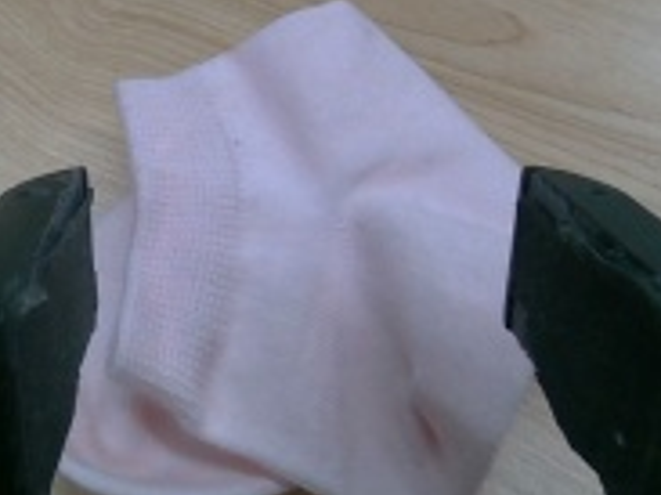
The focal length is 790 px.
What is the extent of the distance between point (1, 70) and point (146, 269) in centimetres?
7.9

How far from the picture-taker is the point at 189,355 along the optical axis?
0.133m

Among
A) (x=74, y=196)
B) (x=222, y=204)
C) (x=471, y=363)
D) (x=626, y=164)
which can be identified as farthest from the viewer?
(x=626, y=164)

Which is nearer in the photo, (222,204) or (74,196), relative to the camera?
(74,196)

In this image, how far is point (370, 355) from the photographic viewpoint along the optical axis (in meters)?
0.137

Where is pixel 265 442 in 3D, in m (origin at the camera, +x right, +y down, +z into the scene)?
(-0.011, 0.032, 0.134)

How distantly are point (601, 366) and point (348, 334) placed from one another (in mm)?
58

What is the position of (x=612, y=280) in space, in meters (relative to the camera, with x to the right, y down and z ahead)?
(0.027, 0.003, 0.082)

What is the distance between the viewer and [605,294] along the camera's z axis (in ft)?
0.272

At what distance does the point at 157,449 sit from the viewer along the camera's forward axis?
0.136 m

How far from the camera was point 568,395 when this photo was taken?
0.092 metres

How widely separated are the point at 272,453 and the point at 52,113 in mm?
92

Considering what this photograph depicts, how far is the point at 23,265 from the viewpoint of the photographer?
0.073 m

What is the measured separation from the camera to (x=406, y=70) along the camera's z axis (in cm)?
16.1

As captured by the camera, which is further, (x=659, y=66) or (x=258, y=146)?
(x=659, y=66)

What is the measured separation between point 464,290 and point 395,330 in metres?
0.014

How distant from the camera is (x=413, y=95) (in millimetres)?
155

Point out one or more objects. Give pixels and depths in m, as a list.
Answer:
- sock (308, 276): 0.138 m
